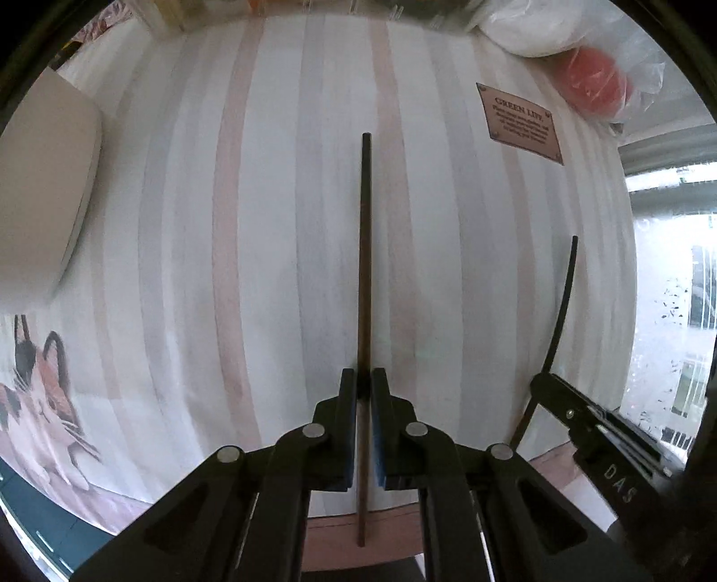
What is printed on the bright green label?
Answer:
The label is brown rather than bright green, and its heading appears to read "GREEN LIFE".
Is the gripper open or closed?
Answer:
The gripper is closed, or nearly so, with its fingertips together around a thin stick.
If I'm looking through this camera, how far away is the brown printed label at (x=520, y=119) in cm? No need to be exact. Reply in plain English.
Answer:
Estimated at 13 centimetres.
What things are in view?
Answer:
In view are a striped cloth with a cat picture and a brown label, two thin dark sticks, black gripper parts, a white rounded object, a clear plastic bag with something red in it, and a window.
